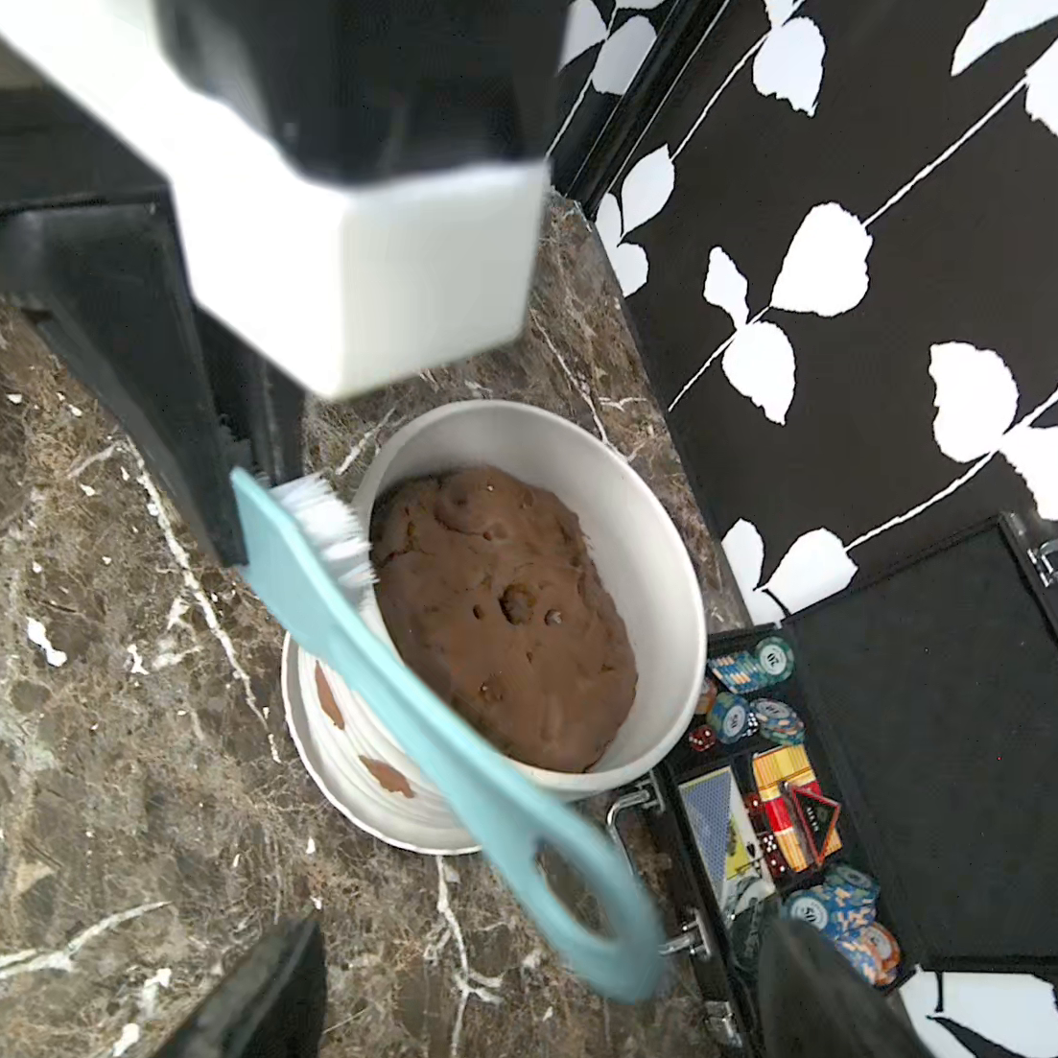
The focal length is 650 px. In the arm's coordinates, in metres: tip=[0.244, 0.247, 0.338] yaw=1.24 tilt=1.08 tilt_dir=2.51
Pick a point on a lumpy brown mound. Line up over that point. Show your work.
Lumpy brown mound: at (501, 618)
Spot straight below the gripper: (235, 975)
Gap right in the picture ≈ 0.084 m
Gap up in the picture ≈ 0.160 m
Picture right, in the arm's axes = (cos(yaw), sin(yaw)) = (cos(1.24), sin(1.24)) = (0.325, 0.946)
Picture up, in the arm's axes = (-sin(yaw), cos(yaw)) = (-0.946, 0.325)
Move = gap right × picture right + gap up × picture up = 0.084 × (0.325, 0.946) + 0.160 × (-0.946, 0.325) = (-0.124, 0.131) m
Goal = tip + move = (0.244, 0.247) + (-0.124, 0.131) = (0.120, 0.378) m
Distance to move = √((-0.124)² + 0.131²) = 0.180 m
Already lined up (within 0.02 m)? 0.180 ≥ 0.02, so no
